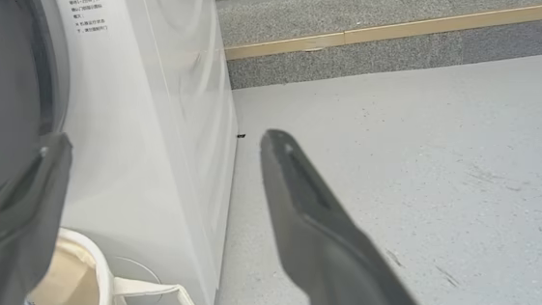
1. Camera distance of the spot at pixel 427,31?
About 112.2 centimetres.
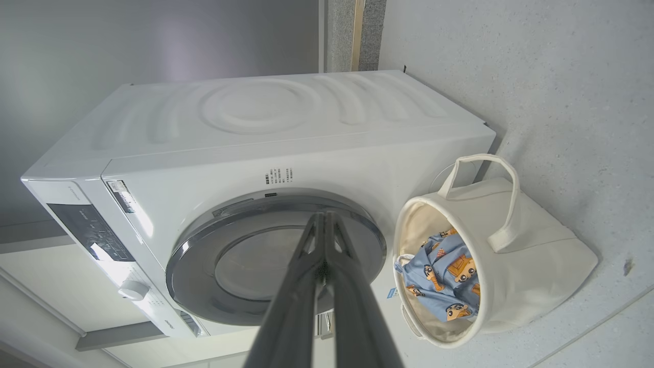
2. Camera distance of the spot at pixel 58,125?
About 93.2 centimetres.
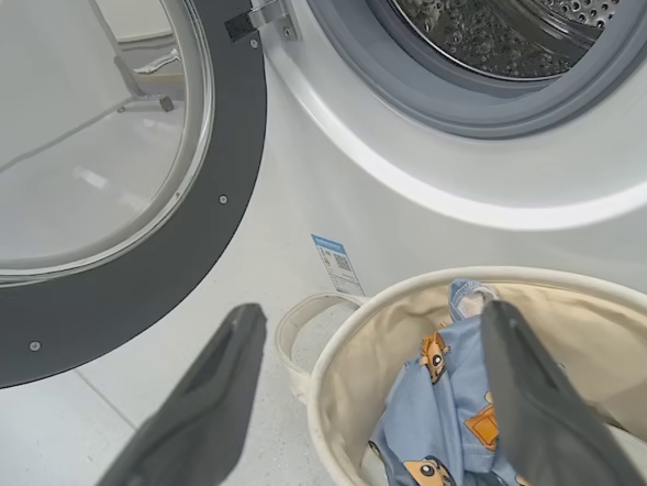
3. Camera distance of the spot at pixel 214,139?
About 52.4 centimetres.
